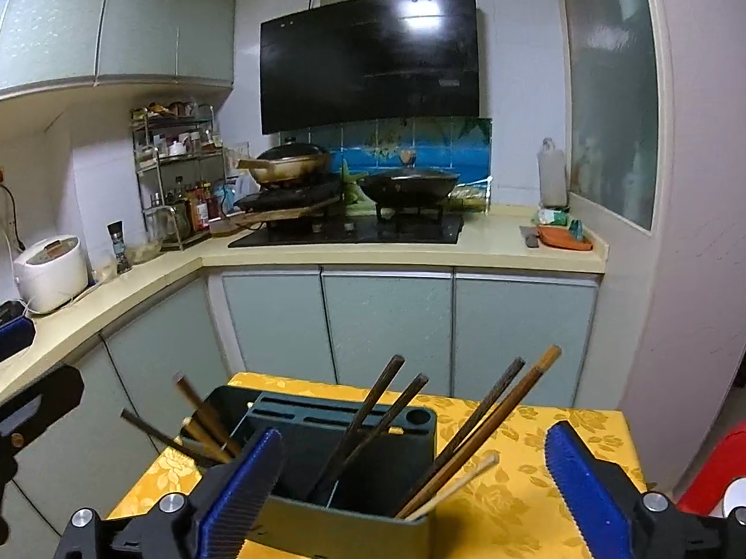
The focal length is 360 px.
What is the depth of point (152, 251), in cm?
104.0
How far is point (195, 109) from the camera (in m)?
1.096
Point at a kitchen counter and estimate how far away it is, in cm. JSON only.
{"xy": [359, 256], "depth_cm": 91.9}
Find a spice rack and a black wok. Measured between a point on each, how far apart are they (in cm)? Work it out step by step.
Spice rack: pixel (180, 177), depth ≈ 111.3 cm
Black wok: pixel (409, 185), depth ≈ 95.8 cm
Difference in the image plane ≈ 93.4 cm
Depth difference = 111.3 − 95.8 = 15.5 cm
Straight-line distance = √(difference in the image plane² + depth difference²) = √(93.4² + 15.5²) = 94.7 cm
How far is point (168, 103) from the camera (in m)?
0.976
